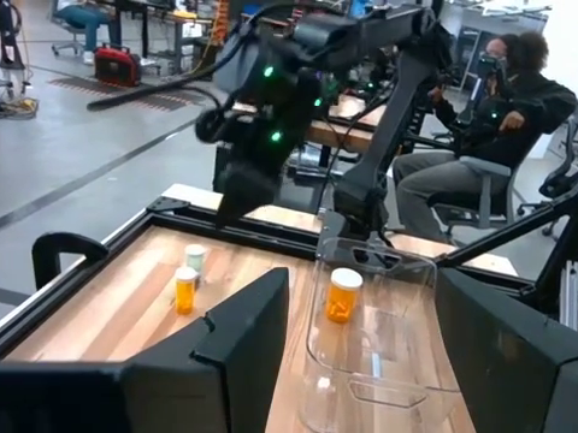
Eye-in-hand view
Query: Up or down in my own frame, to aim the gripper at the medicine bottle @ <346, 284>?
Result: down
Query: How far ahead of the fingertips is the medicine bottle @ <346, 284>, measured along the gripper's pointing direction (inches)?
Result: 15.4 in
